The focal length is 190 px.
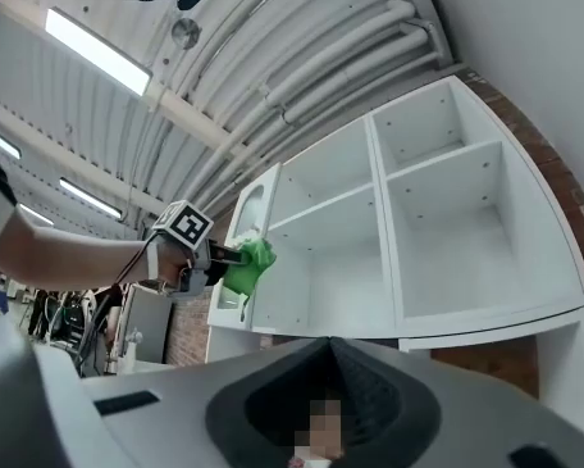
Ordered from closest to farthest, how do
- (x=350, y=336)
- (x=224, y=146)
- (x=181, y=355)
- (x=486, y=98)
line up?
1. (x=350, y=336)
2. (x=486, y=98)
3. (x=224, y=146)
4. (x=181, y=355)

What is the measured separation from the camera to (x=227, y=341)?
728 millimetres

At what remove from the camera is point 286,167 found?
2.688ft

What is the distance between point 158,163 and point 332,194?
8.895 ft

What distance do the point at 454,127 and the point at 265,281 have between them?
819mm

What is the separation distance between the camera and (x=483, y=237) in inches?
14.15

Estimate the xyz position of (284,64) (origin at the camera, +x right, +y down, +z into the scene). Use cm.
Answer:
(-10.5, -129.9, 125.1)

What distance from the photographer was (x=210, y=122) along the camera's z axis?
5.809ft

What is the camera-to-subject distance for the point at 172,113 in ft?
5.058

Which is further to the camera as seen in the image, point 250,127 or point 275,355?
point 250,127

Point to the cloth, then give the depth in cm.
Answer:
(251, 262), 44.1 cm

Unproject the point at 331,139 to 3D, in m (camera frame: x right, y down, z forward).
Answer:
(0.133, -0.349, 0.662)

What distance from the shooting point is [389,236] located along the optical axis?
33.0 centimetres

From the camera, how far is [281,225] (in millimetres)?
623

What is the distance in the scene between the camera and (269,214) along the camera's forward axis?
0.701 metres

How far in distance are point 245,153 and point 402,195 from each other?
147.3cm

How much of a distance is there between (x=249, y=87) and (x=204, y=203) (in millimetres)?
1390
